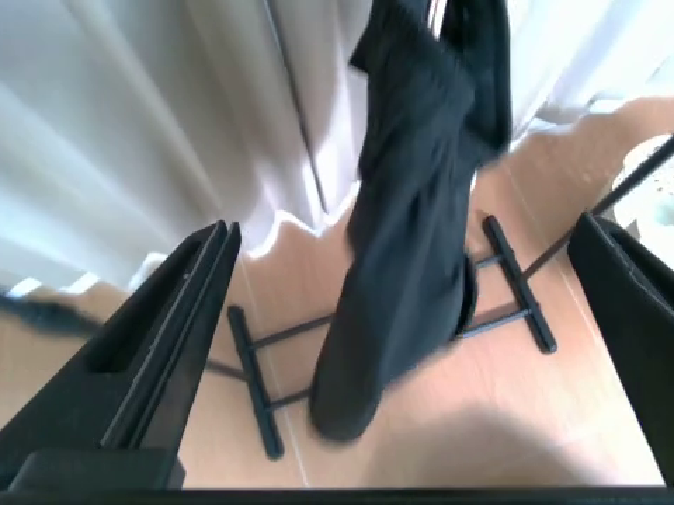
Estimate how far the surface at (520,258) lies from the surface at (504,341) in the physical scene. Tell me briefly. About 25.0 centimetres.
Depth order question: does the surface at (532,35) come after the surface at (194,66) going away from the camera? yes
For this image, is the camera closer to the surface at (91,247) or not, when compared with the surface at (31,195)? no
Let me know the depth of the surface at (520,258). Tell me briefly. 129.1 centimetres or so.
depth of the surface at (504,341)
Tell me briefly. The depth is 121.1 centimetres.
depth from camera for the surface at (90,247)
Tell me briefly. Estimated at 112.7 centimetres.
